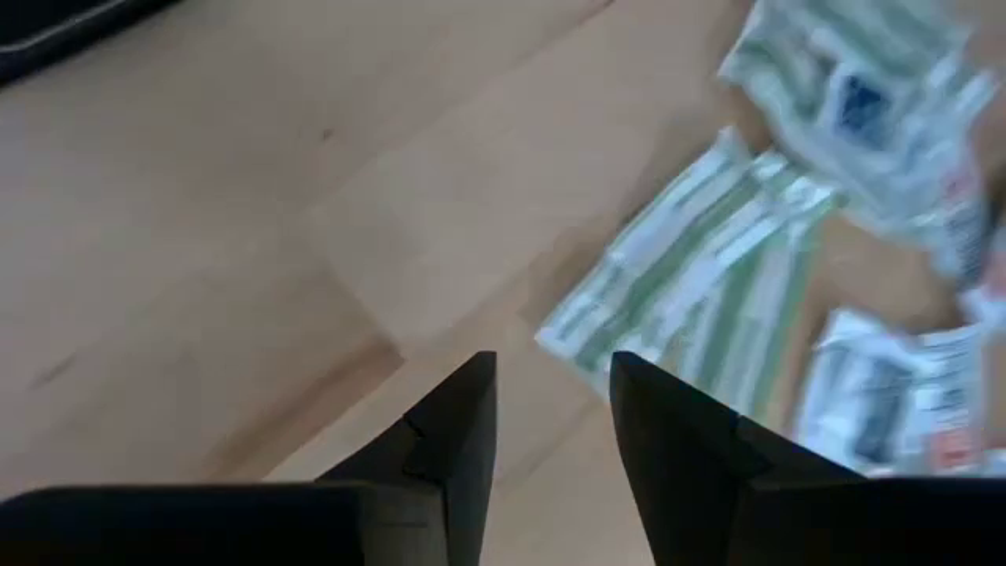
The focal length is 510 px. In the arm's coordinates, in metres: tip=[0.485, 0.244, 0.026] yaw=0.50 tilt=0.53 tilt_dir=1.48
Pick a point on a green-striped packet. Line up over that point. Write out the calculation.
Green-striped packet: at (692, 274)
Spot straight below the gripper: (523, 359)
Offset right in the image ≈ 0.053 m
Offset up in the image ≈ 0.024 m
Image right, in the arm's axes = (cos(yaw), sin(yaw)) = (cos(0.50), sin(0.50)) = (0.878, 0.479)
Image up, in the arm's axes = (-sin(yaw), cos(yaw)) = (-0.479, 0.878)
Move = offset right × image right + offset up × image up = 0.053 × (0.878, 0.479) + 0.024 × (-0.479, 0.878) = (0.035, 0.046) m
Target = tip + move = (0.485, 0.244) + (0.035, 0.046) = (0.520, 0.290) m
Distance to move = √(0.035² + 0.046²) = 0.058 m
Lined up before moving (within 0.02 m)? 0.058 ≥ 0.02, so no
